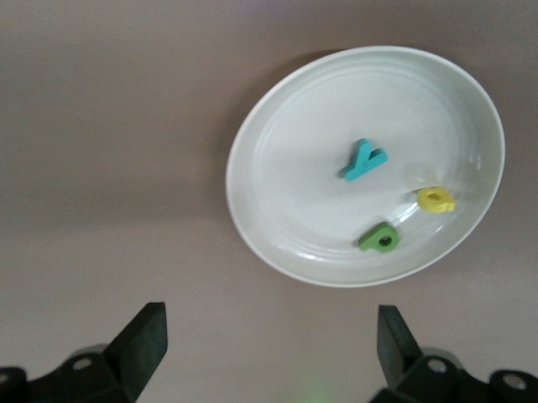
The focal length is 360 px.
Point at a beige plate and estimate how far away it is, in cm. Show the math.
Pixel: (306, 171)
Endpoints: (232, 216), (499, 116)
Apparent span = √((499 - 232)² + (216 - 116)²) = 285 px
Physical span ≈ 19.5 cm
Depth = focal length × physical span / apparent span = 360 × 19.5 / 285 = 24.6 cm
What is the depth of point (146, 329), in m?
0.129
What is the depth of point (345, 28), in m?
0.225
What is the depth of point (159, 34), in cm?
22.0
